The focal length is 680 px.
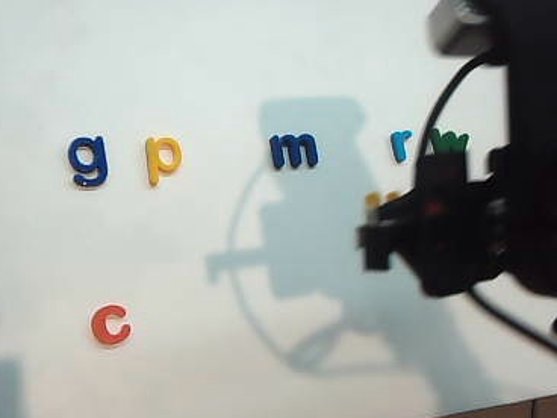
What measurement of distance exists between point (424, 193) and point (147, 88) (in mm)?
250

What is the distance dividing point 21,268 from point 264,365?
16.4 cm

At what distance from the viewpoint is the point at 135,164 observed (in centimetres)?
45.0

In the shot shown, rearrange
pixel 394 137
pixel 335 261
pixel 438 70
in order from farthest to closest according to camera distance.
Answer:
pixel 438 70 > pixel 394 137 > pixel 335 261

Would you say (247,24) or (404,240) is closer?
(404,240)

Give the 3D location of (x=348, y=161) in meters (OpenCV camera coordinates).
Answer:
(0.052, -0.035, 0.510)

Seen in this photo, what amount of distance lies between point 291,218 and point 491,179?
0.213m

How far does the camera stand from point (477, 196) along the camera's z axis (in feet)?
0.909

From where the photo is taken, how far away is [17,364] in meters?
0.395

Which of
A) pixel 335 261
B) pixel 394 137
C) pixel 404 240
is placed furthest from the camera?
pixel 394 137

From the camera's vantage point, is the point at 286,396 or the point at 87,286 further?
the point at 286,396

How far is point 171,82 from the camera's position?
18.64 inches

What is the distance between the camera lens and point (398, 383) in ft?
1.578

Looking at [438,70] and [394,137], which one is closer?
[394,137]

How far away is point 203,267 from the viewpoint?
450 mm

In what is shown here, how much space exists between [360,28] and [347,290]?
0.683ft

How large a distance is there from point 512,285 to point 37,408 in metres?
0.354

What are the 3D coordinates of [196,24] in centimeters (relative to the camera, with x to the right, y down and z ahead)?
(-5.9, -13.1, 49.1)

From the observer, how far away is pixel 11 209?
1.359ft

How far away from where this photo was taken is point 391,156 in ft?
1.723

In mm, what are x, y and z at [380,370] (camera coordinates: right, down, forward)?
(71, 112, 479)

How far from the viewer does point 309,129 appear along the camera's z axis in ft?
1.656

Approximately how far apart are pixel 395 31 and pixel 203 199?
0.219 metres
